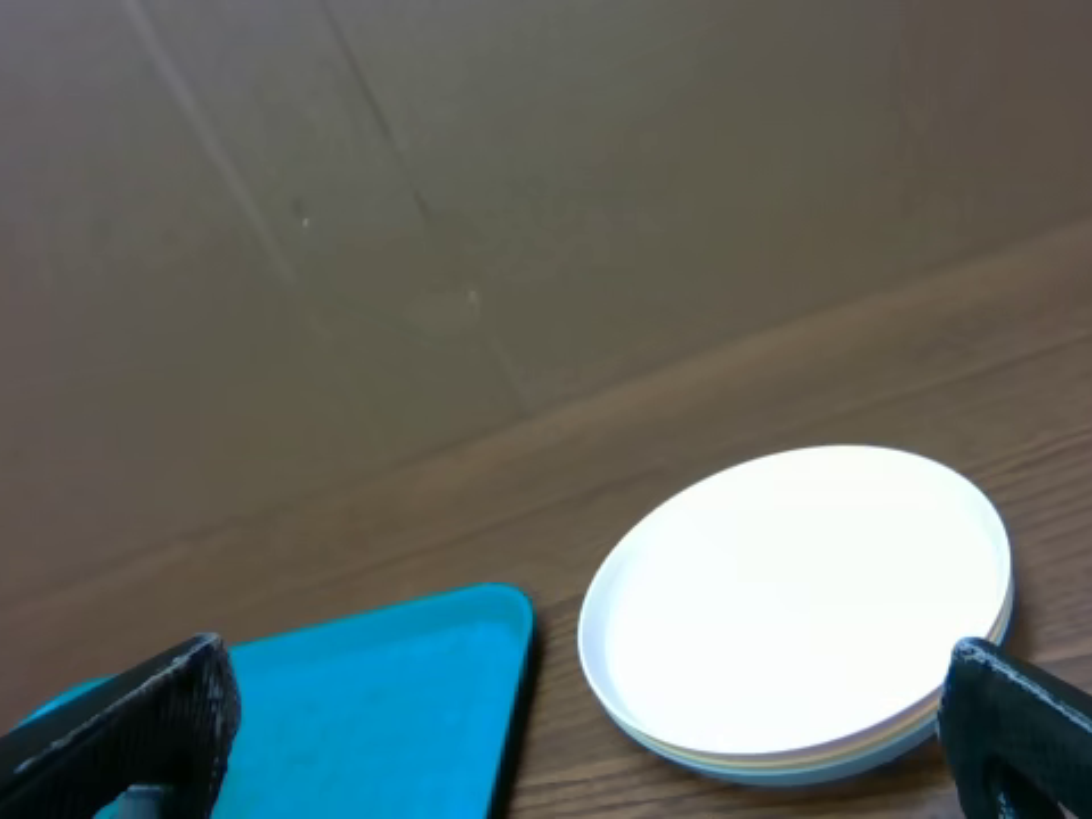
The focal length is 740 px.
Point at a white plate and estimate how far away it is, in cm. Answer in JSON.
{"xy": [790, 592], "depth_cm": 34.1}
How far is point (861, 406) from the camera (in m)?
0.462
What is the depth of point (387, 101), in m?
0.559
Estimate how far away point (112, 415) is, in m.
0.699
